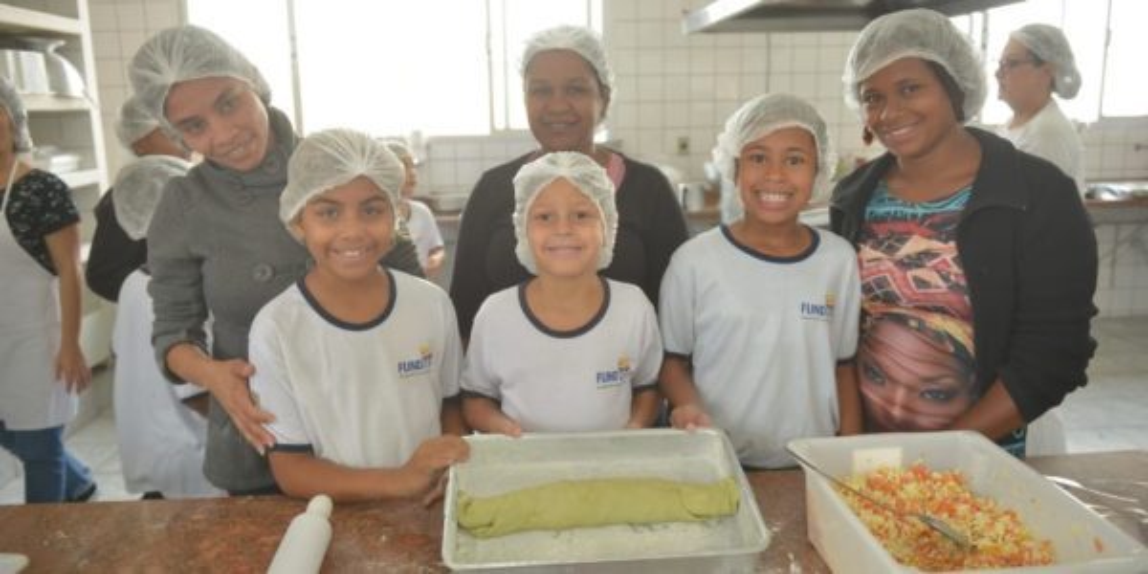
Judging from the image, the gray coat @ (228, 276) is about sixty-six centimetres long.
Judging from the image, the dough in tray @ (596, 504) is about thirty-eight centimetres long.
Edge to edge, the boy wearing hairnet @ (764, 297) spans thirty-four centimetres.
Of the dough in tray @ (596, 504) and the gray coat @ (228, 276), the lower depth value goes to the dough in tray.
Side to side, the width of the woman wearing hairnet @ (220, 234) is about forty-five centimetres.
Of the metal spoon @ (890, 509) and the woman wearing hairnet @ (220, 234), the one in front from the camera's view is the metal spoon.
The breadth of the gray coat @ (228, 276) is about forty-seven centimetres.
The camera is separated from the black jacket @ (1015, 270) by one hundred sixty-five centimetres.
